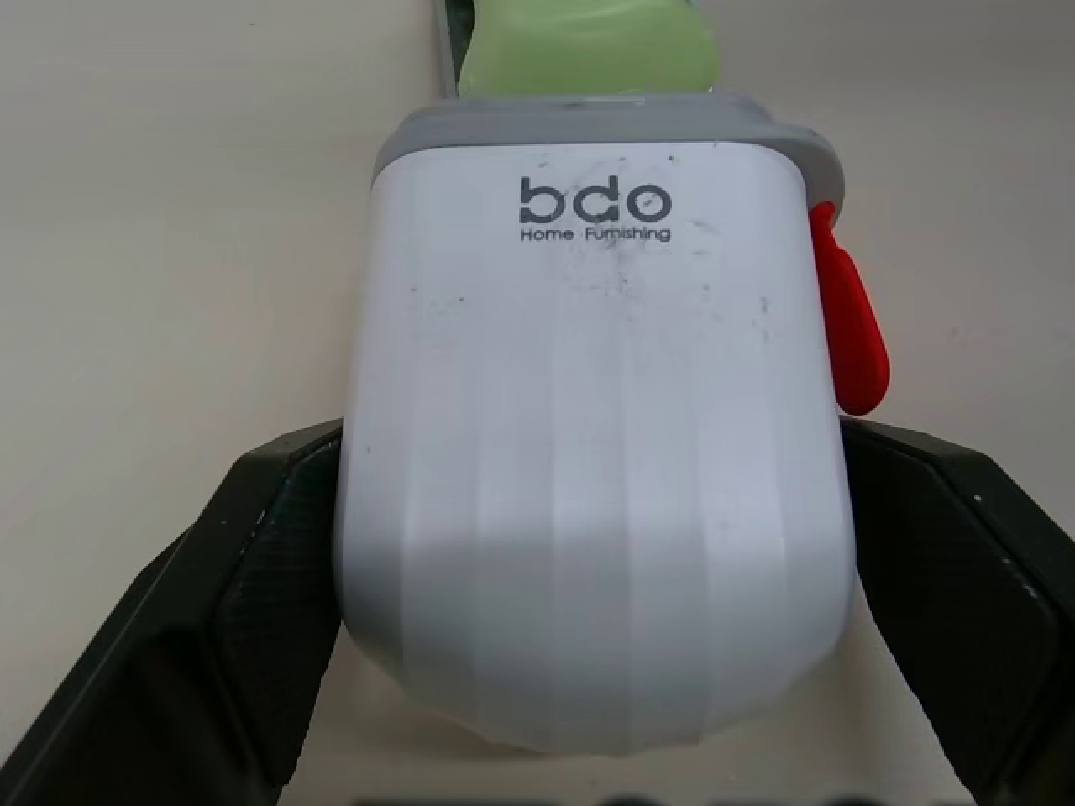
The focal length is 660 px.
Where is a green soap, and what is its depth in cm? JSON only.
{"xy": [531, 46], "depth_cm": 11.4}
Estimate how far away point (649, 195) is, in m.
0.083
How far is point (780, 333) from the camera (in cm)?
7.5
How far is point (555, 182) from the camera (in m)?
0.084
